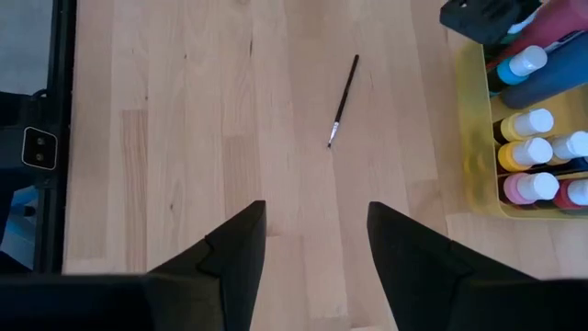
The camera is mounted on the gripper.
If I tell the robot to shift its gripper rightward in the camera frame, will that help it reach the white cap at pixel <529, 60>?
yes
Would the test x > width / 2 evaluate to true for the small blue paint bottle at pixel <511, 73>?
yes
